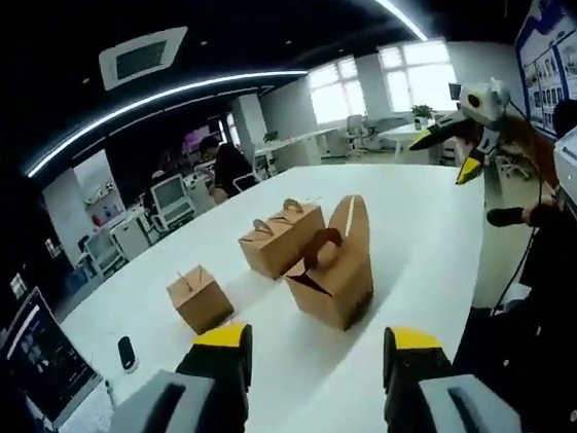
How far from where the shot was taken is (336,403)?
18.4 cm

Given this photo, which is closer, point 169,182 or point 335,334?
point 335,334

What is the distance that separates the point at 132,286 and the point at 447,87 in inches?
199.46

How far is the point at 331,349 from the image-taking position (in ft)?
0.86

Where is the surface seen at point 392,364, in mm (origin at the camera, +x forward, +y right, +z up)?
(69, 43, -63)

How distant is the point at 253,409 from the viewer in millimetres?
201

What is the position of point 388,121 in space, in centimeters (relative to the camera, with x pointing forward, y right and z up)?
(406.6, 211.5, 211.2)

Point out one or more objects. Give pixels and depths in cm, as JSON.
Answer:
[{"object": "white table", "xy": [419, 223], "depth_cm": 46.2}]

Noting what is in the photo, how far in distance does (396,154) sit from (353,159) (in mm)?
2156

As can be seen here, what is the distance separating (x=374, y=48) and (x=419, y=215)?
4875 mm

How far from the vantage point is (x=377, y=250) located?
1.410ft

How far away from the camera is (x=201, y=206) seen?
295.8 cm

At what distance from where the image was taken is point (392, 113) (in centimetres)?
392.4

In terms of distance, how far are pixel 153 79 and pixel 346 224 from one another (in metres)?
3.66

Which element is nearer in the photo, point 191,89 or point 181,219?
point 181,219

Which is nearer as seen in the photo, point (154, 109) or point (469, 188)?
point (469, 188)

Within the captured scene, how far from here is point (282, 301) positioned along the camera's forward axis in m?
0.38

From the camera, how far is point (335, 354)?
0.25 m
